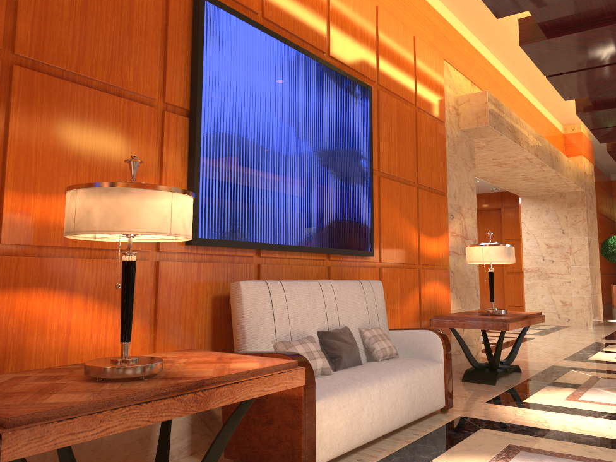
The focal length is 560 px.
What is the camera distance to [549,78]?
6.47m

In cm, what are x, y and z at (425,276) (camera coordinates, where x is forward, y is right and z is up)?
(557, 116, -45)

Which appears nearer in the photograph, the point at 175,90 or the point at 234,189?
the point at 175,90

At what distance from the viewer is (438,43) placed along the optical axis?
6.28 meters

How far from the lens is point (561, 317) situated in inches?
457

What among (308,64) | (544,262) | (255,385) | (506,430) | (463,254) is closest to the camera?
(255,385)

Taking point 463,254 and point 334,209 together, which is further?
point 463,254

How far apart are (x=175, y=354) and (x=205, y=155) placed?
3.67ft

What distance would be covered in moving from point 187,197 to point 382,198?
3098mm

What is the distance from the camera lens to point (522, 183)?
1060 centimetres

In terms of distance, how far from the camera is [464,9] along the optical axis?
6.63 m

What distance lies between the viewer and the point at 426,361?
3.91m

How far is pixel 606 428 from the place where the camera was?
3.63 meters

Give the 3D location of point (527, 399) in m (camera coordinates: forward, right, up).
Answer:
(4.50, 1.75, -1.34)

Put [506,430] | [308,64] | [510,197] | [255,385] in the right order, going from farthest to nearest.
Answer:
[510,197]
[308,64]
[506,430]
[255,385]

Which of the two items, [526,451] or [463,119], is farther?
[463,119]

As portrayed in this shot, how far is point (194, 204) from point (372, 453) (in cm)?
168

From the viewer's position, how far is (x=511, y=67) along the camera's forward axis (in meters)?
8.48

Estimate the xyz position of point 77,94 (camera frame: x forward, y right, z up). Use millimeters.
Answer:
(2559, -1059, 627)

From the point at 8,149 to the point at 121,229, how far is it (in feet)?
2.72

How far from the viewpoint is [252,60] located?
11.4 ft

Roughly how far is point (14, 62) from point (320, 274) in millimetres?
2417

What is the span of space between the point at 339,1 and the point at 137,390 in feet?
12.1
